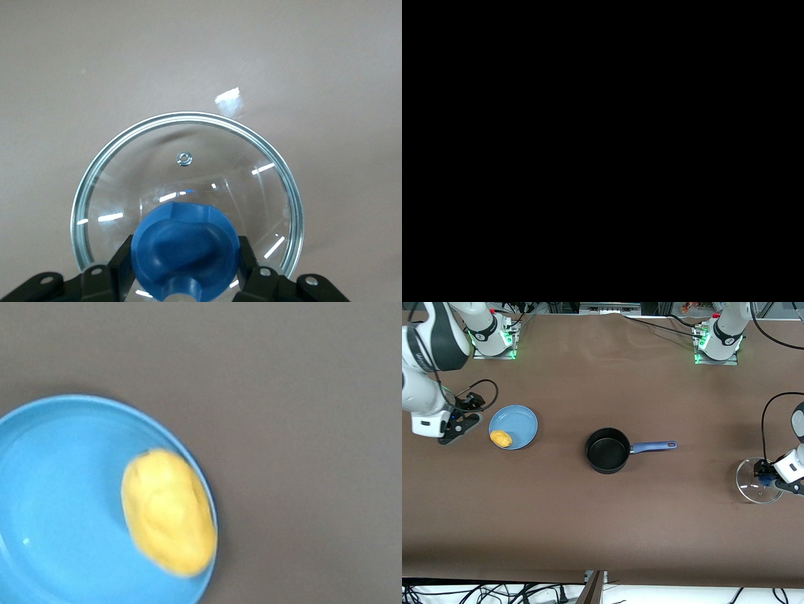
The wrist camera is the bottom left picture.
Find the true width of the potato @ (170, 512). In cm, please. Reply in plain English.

Edge to edge, the potato @ (170, 512) spans 5.4 centimeters.

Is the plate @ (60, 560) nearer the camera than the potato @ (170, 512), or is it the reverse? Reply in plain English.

Comparing the plate @ (60, 560) with the potato @ (170, 512), the nearer to the camera is the potato.

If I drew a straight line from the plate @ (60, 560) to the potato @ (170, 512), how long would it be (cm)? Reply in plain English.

The straight-line distance between the plate @ (60, 560) and the potato @ (170, 512) is 11.9 centimeters.

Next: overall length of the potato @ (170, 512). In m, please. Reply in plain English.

Along its longest axis, the potato @ (170, 512) measures 0.086 meters.

